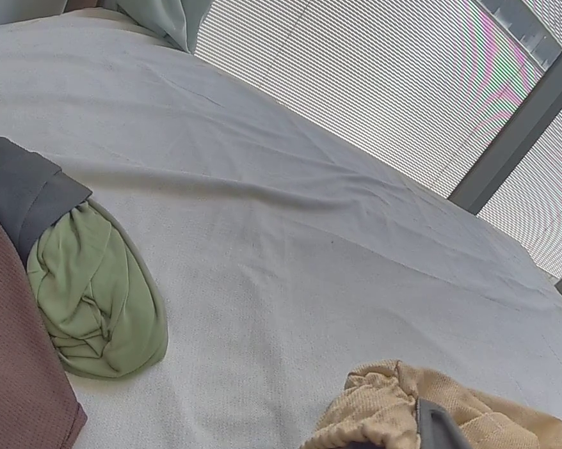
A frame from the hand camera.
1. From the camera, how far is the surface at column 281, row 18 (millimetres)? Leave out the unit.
1014
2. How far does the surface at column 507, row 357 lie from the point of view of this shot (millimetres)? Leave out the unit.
455
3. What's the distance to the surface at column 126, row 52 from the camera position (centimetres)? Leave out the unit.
73.8
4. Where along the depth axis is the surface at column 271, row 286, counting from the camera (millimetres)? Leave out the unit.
378
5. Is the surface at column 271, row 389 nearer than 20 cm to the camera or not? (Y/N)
N
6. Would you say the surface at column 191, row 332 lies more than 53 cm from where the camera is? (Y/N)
N
